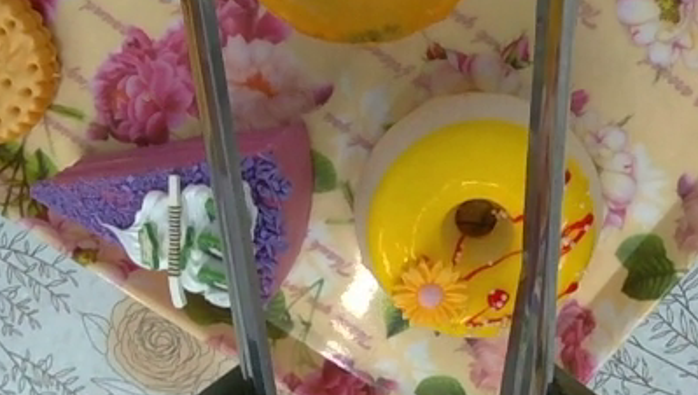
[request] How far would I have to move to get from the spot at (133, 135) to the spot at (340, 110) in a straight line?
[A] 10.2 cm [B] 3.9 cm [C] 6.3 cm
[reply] C
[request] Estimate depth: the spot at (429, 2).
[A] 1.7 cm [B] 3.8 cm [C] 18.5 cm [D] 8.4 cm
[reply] C
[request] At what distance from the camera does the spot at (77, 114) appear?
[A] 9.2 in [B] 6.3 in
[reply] A
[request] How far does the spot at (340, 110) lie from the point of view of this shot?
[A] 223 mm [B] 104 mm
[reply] A
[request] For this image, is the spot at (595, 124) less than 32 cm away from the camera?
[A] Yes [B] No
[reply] A
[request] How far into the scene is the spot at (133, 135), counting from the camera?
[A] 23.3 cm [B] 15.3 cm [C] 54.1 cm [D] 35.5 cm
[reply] A
